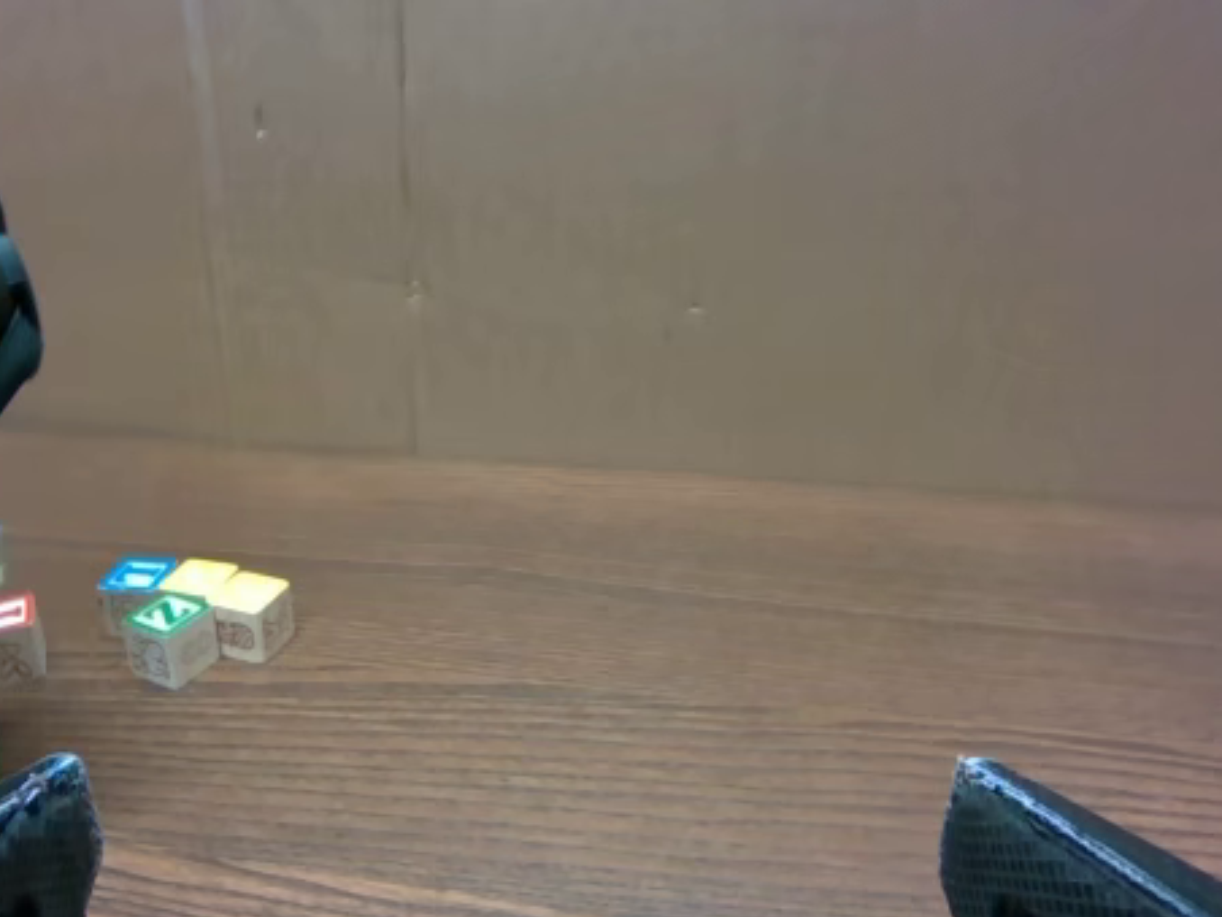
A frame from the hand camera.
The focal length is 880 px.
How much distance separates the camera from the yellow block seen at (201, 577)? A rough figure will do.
17 inches.
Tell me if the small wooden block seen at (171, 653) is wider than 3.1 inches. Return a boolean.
False
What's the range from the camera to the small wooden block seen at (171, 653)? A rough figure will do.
16 inches.
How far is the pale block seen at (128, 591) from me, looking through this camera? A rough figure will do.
17 inches.
